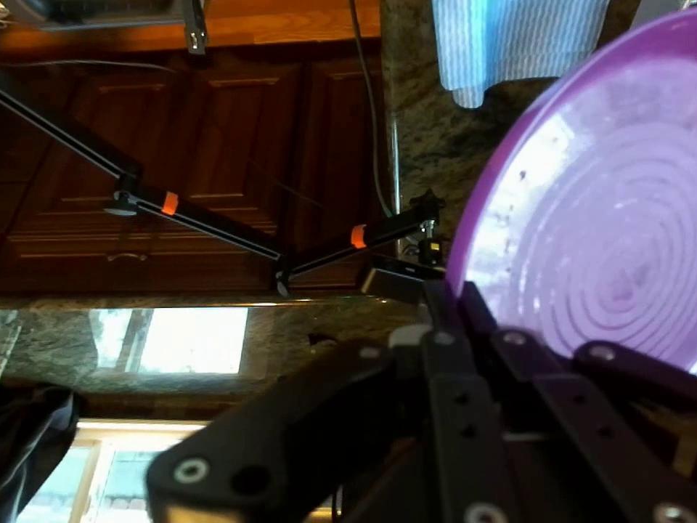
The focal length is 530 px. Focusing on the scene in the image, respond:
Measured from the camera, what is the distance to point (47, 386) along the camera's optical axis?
1559 mm

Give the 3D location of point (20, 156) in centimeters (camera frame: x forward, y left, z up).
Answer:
(141.2, 86.7, 27.8)

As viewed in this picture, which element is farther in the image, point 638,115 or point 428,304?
point 638,115

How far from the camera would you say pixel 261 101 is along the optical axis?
4.730 ft

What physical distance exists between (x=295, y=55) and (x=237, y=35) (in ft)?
0.644

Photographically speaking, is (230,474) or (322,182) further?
(322,182)

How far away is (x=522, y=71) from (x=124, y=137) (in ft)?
3.792

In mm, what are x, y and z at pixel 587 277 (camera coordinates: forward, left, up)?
(196, -88, -6)

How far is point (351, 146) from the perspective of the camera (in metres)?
1.320

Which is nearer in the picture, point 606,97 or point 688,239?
point 606,97

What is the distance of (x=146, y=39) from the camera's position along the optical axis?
1.582m

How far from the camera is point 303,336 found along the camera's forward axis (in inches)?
46.75

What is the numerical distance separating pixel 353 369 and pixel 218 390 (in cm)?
149.5

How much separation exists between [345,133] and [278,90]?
262 millimetres

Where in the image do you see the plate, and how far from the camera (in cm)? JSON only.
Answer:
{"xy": [629, 219], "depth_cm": 19.4}

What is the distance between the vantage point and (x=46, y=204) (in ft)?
4.297

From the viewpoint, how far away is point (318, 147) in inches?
52.19

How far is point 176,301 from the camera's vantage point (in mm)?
1112
